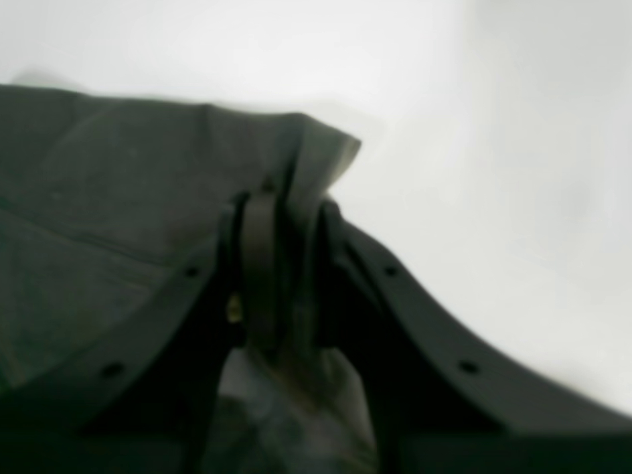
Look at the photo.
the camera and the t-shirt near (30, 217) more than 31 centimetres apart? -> no
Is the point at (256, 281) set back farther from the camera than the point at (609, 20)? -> no
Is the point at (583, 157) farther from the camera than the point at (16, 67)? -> no
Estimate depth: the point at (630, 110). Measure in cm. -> 14.7 centimetres
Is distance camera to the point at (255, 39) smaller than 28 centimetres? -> yes
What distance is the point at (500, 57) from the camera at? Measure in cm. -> 15.3 centimetres
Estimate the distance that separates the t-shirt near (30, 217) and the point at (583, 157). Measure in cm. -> 22.1 centimetres
